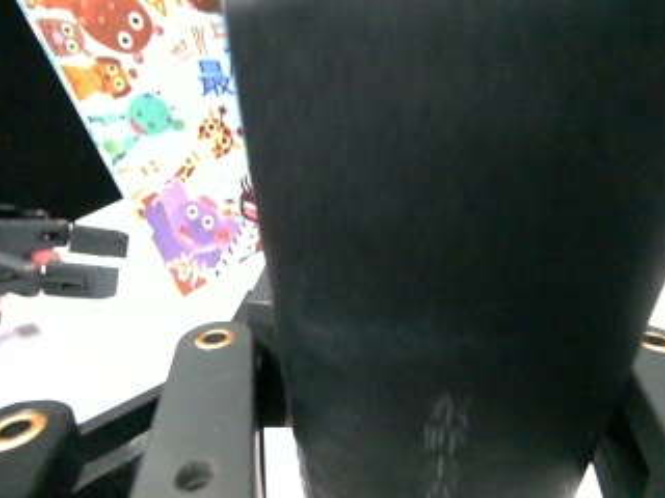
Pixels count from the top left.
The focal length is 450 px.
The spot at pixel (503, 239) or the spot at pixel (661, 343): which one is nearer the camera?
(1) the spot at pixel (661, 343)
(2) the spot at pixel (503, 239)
(2) the spot at pixel (503, 239)

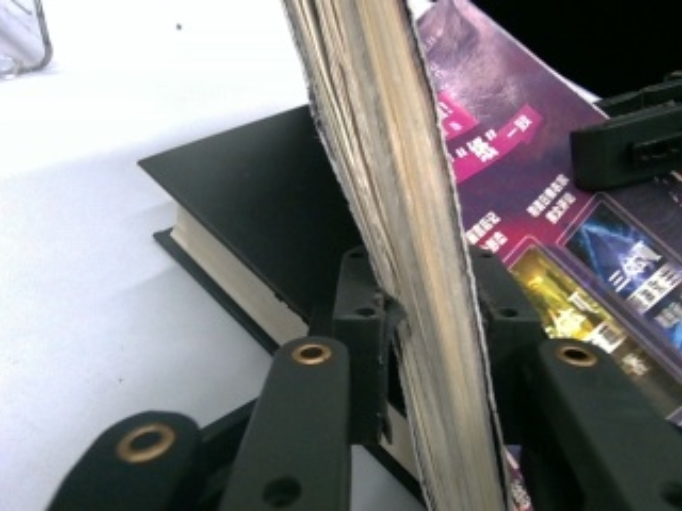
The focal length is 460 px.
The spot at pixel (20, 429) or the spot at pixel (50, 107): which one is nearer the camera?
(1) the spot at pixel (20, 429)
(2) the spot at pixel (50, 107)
(1) the spot at pixel (20, 429)

